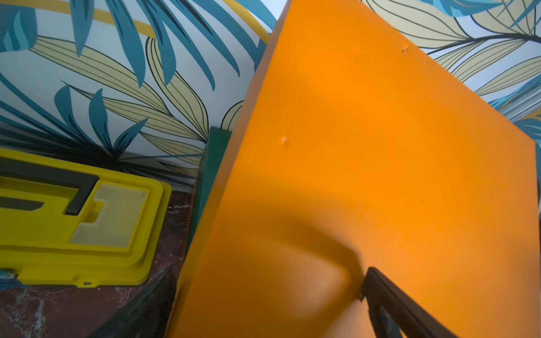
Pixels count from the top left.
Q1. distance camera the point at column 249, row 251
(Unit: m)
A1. 0.079 metres

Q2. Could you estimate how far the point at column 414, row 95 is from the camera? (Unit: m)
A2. 0.136 metres

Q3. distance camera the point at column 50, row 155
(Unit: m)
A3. 0.433 metres

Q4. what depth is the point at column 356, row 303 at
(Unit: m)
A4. 0.090 metres

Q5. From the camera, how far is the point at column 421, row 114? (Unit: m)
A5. 0.134 metres

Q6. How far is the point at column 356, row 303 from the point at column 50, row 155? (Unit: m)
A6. 0.648 metres

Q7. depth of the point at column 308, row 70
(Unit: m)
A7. 0.108 metres

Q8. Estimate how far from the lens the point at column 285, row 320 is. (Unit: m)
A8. 0.079 metres

